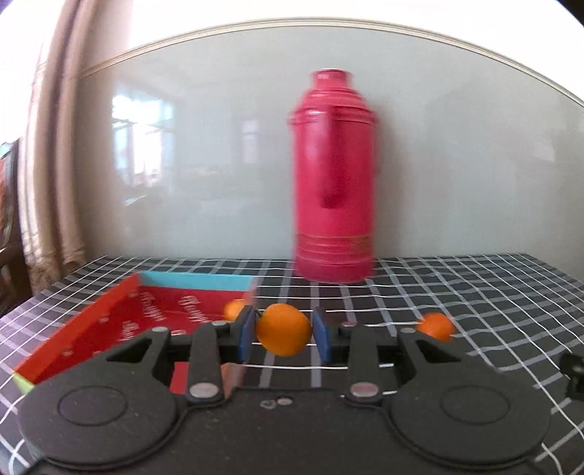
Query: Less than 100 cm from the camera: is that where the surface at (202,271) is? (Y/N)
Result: Y
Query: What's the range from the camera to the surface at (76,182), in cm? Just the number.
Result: 56.5
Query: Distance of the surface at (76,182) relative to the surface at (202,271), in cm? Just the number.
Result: 47.8
